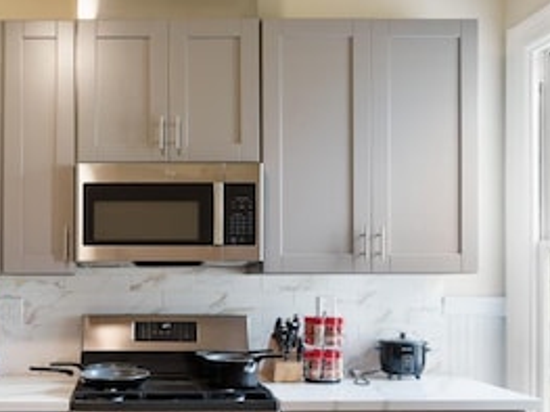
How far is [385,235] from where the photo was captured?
111 inches

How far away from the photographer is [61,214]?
2512mm

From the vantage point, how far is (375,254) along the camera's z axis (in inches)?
110

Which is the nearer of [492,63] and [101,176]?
[101,176]

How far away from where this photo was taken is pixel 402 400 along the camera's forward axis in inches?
95.9

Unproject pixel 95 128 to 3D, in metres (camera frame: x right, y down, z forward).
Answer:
(-0.70, -0.30, 2.56)

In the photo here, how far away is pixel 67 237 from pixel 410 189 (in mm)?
1379

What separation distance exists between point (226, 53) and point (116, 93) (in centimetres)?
46

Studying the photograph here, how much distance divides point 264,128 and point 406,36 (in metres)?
0.67

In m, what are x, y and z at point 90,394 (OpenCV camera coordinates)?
(-0.66, 0.68, 2.30)

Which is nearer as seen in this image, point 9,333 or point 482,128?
point 9,333

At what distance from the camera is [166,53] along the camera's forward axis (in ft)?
8.70

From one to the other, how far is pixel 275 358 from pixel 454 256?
0.82 meters

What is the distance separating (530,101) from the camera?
3.14m

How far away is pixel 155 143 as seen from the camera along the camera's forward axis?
2601 mm

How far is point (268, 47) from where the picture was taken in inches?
108

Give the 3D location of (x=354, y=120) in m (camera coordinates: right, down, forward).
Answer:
(0.29, -0.33, 2.82)

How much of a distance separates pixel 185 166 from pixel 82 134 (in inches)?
16.5

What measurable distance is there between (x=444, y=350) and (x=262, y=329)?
0.82m

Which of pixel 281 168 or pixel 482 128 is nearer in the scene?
pixel 281 168

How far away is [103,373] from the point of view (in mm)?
2542
